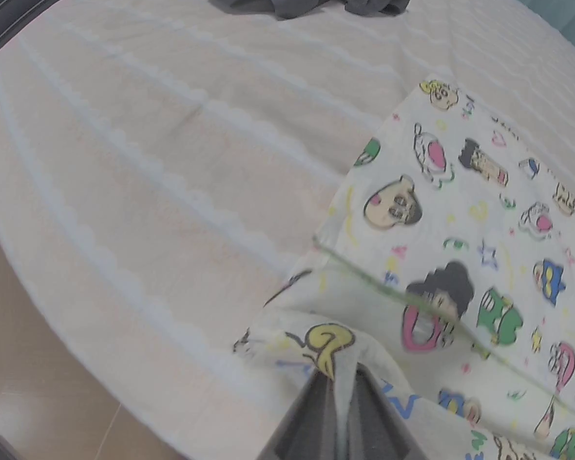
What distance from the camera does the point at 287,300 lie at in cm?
15.2

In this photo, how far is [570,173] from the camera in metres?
0.206

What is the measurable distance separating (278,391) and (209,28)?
1.243ft

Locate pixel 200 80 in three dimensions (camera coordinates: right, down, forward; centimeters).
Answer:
(-9.2, -14.8, 23.1)

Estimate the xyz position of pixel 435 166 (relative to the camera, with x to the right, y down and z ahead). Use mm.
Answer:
(128, -57, 193)

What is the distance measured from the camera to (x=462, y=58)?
10.44 inches

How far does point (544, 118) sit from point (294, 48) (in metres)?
0.377

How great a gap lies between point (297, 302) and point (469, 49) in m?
0.441

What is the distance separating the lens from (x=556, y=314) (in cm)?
14.6

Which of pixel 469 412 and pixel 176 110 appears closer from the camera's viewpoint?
pixel 469 412

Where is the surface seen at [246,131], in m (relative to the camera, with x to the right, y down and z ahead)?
(-0.036, -0.083, 0.208)

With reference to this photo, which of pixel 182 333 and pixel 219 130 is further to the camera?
pixel 219 130

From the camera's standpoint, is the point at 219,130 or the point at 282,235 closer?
the point at 282,235

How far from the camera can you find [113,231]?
180mm

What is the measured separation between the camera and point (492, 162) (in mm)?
199

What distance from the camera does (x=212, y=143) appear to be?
0.205m

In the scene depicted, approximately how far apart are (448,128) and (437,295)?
0.169 metres

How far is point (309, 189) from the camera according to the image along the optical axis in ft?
0.621

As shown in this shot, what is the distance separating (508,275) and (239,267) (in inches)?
8.54

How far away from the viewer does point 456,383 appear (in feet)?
0.434

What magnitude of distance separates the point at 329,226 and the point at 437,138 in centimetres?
14.3
